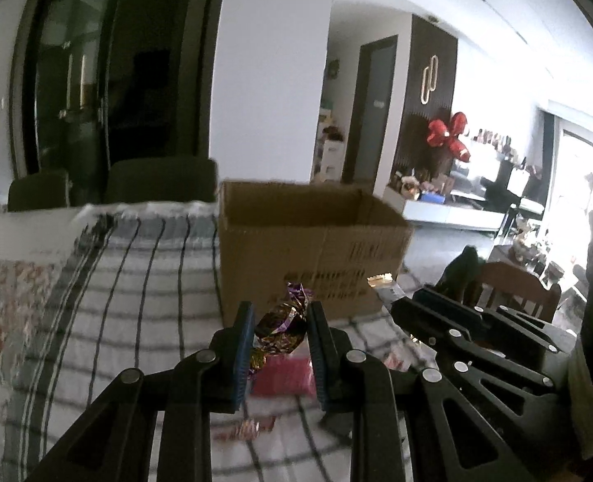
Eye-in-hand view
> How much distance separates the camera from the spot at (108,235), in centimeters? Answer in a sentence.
The camera sees the spot at (108,235) at a depth of 43.8cm.
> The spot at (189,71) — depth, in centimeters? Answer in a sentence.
The spot at (189,71) is at a depth of 112.4cm.
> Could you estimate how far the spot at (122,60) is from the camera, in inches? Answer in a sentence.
From the lens, the spot at (122,60) is about 37.6in away.
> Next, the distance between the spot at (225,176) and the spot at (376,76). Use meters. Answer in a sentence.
The actual distance between the spot at (225,176) and the spot at (376,76) is close to 2.560m.
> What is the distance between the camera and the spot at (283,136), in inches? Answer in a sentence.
The distance between the lens and the spot at (283,136) is 52.3in.
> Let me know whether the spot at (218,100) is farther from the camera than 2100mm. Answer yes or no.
No.
